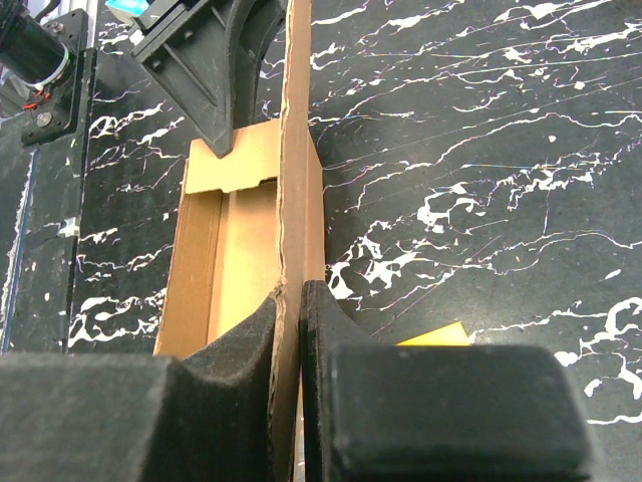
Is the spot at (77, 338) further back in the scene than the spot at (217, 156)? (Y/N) Y
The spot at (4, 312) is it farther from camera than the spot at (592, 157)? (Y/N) Y
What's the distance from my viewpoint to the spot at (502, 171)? 28.0 centimetres
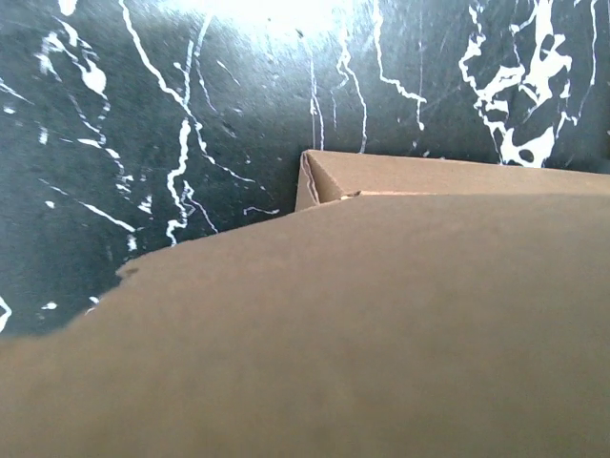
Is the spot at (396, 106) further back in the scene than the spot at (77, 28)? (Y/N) Y
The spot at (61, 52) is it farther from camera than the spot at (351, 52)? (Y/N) N
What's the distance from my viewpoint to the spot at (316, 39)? 12.2 centimetres
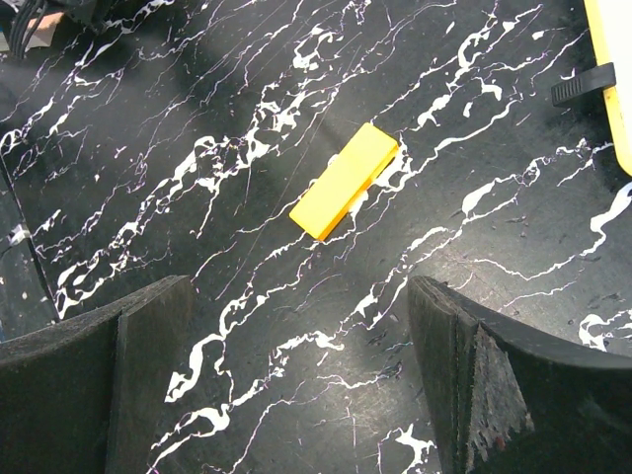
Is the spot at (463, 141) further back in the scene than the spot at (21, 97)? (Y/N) N
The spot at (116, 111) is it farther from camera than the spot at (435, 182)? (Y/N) Y
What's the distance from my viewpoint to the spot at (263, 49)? 34.0 centimetres
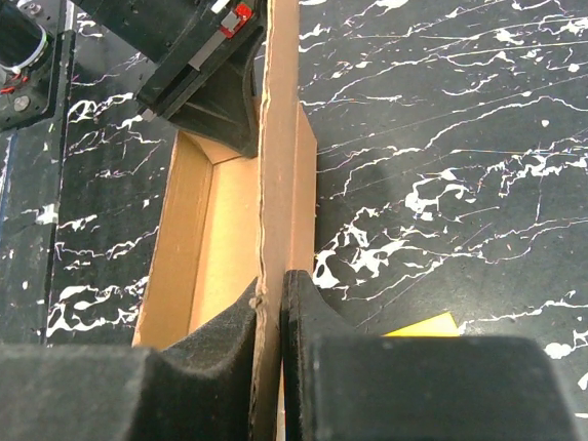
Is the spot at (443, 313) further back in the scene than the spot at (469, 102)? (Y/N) N
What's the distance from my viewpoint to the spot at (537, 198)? 25.7 centimetres
